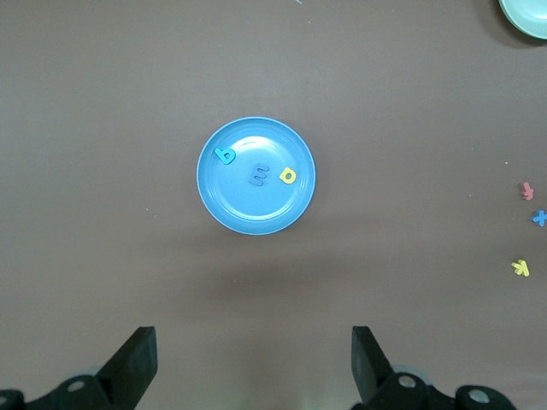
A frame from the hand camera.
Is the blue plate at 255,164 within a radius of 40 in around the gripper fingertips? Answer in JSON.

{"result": true}

